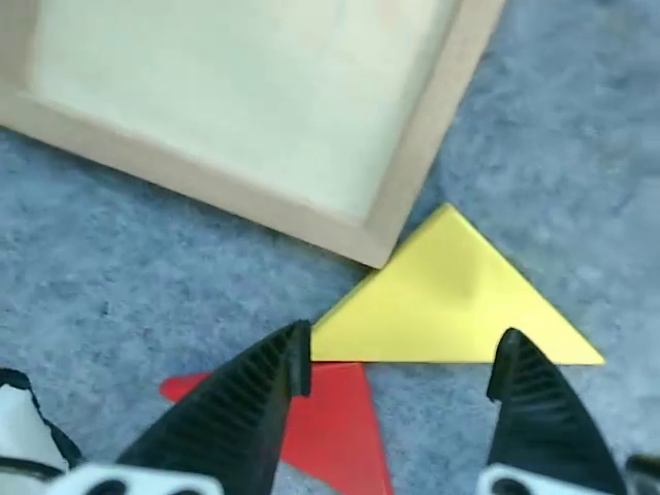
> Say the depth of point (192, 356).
Around 15.7 cm.
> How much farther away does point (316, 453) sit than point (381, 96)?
Around 3.9 cm, I think.
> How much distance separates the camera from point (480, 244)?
Depth: 12.9 cm.
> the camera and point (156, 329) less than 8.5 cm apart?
nope
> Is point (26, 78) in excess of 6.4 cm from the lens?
yep
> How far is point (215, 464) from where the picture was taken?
7.9 cm or so.
